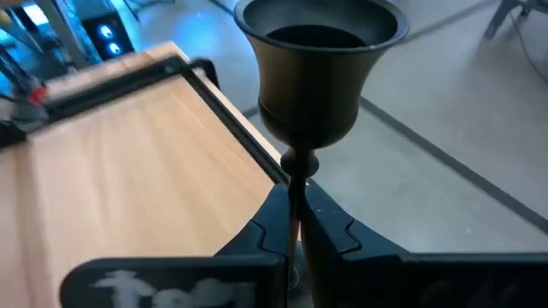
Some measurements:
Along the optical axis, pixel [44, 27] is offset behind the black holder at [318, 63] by 2144 mm.
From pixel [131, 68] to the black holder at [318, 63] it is 706 mm.
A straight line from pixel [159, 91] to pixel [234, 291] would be 380 mm long.
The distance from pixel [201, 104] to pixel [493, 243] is 1376 mm.
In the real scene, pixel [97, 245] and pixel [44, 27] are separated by 2808 mm, point to point.
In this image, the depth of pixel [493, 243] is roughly 1162 mm.
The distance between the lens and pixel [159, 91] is 371 mm.
